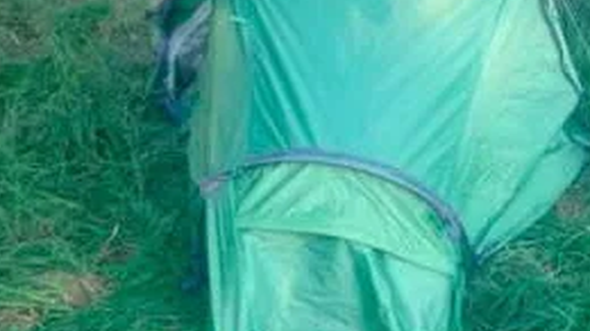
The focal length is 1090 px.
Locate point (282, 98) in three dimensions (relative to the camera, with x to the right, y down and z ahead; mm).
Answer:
(-40, -222, 3640)

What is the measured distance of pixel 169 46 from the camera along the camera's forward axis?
4.87 m

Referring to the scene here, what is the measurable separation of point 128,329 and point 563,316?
4.59ft

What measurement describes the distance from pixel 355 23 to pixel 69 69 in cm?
153

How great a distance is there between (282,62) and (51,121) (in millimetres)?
1224

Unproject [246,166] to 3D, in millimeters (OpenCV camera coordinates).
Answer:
(-155, 5, 3500)

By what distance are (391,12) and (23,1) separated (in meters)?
2.26

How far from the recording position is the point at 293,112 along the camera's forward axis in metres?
3.58

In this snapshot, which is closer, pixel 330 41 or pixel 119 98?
pixel 330 41

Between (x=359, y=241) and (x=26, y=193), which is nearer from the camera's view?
(x=359, y=241)

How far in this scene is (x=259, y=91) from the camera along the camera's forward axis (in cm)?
372

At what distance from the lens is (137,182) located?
425 cm

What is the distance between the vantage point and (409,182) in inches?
136

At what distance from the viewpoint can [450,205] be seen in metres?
3.59

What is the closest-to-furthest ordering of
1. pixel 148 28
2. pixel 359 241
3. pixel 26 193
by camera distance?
pixel 359 241 → pixel 26 193 → pixel 148 28

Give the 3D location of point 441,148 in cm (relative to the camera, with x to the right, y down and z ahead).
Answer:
(50, -6, 369)

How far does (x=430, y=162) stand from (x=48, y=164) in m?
1.60

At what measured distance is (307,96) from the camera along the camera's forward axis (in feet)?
11.8

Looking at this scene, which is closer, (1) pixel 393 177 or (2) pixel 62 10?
(1) pixel 393 177

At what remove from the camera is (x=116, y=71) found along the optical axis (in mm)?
4953

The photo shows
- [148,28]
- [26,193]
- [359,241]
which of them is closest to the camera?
[359,241]

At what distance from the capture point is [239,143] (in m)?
3.64

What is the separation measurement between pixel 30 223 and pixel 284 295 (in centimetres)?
114
